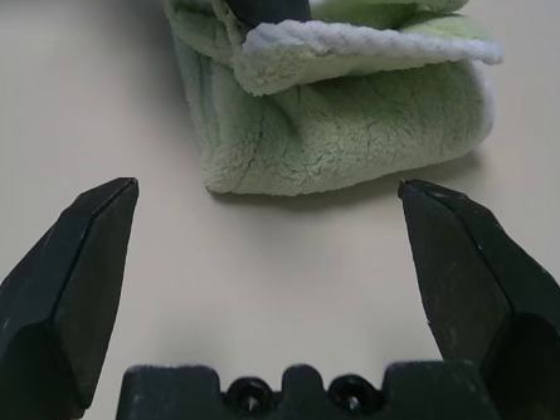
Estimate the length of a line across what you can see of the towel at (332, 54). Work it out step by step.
Physical size ≈ 13.4 cm
Opposite edges: (184, 81), (482, 28)
Size in the image = √((482 - 184)² + (81 - 28)²) = 303 px
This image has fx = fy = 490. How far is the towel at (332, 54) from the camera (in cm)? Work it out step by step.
Distance = focal length × physical size / size in the image = 490 × 13.4 / 303 = 21.7 cm
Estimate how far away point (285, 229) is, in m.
0.199
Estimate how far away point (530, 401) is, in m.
0.074
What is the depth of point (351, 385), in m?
0.063
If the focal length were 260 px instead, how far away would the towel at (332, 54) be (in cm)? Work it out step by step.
Distance = focal length × physical size / size in the image = 260 × 13.4 / 303 = 11.5 cm
